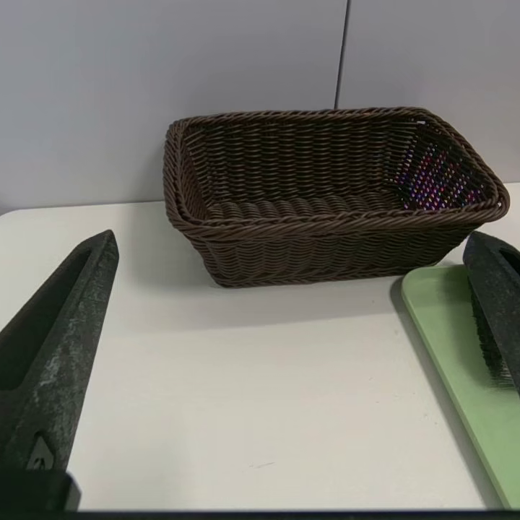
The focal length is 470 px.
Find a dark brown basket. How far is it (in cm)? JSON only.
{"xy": [322, 196], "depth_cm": 55.6}
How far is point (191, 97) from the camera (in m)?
0.49
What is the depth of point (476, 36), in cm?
47.7
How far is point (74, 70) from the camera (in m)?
0.46
